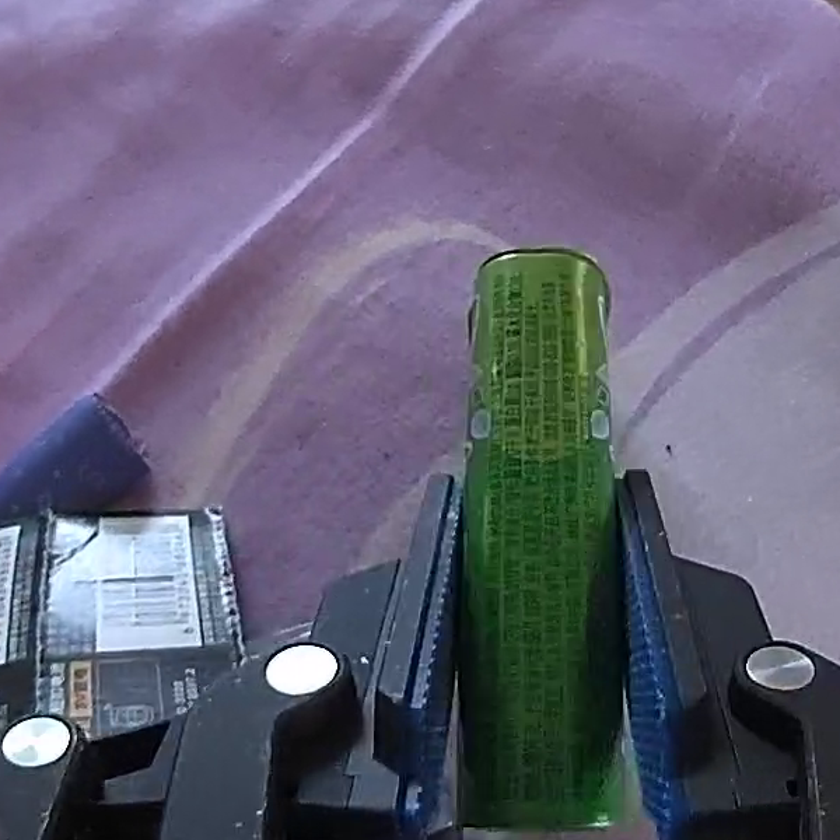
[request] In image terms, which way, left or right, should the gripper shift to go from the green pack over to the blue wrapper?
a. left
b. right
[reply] a
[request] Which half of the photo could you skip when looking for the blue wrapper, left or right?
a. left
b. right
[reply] b
